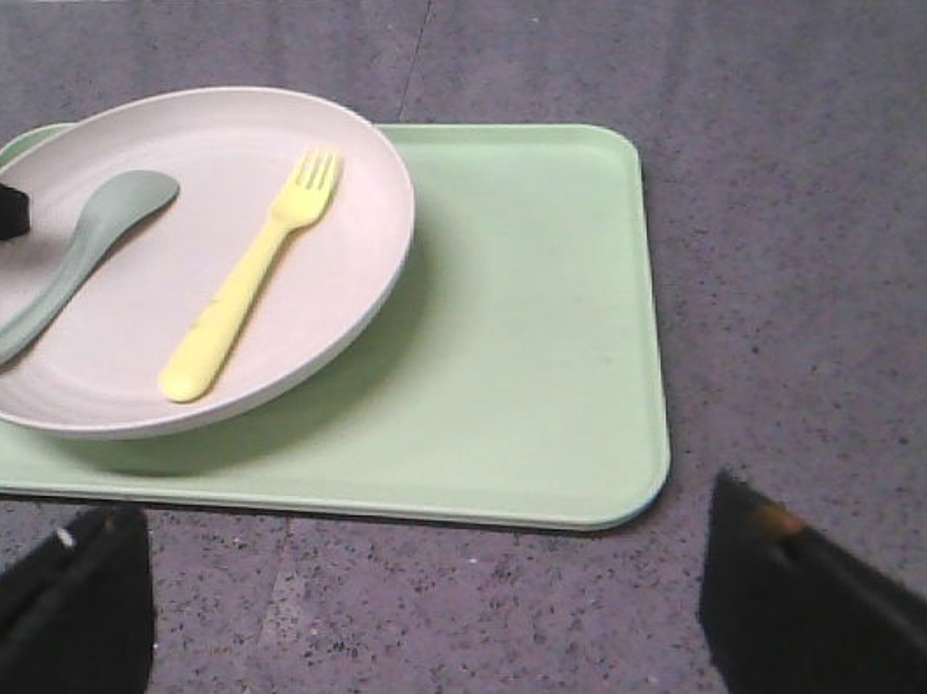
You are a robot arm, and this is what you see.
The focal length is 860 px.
range to the plate at pixel (228, 141) from gripper tips (cm): 41.0
fingertip-nearest of the fork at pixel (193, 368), the small grey-green spoon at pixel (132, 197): fork
fingertip plane to the green tray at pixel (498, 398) (cm): 23.9
